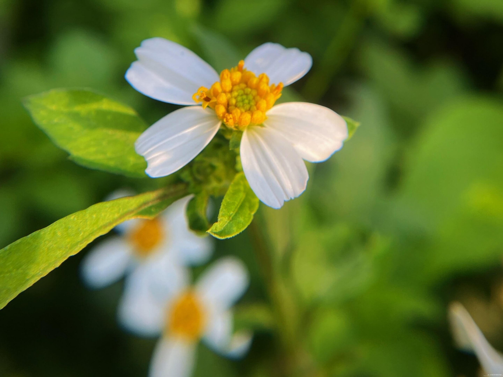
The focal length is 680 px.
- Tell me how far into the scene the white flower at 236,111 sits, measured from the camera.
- 8.5 cm.
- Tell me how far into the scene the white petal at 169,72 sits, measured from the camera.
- 8.8 cm.
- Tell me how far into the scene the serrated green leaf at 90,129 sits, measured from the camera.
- 8.9 cm.
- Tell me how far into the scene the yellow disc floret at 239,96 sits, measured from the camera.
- 8.6 cm.
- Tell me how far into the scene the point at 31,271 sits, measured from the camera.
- 7.6 cm.
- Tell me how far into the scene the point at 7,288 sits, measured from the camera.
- 7.5 cm.
